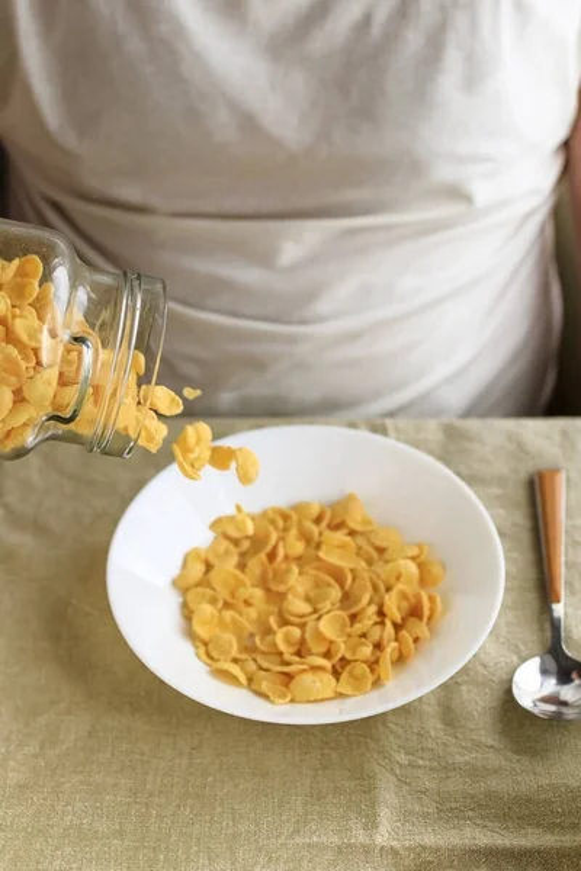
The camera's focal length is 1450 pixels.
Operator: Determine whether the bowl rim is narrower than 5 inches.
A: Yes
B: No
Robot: B
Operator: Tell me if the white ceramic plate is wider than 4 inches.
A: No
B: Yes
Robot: B
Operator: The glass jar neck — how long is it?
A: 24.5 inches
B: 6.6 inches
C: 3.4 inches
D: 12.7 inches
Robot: C
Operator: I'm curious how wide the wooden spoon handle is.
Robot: 0.5 inches
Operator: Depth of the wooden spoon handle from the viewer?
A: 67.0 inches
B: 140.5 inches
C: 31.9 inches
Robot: C
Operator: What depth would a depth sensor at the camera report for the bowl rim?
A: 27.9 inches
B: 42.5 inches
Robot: A
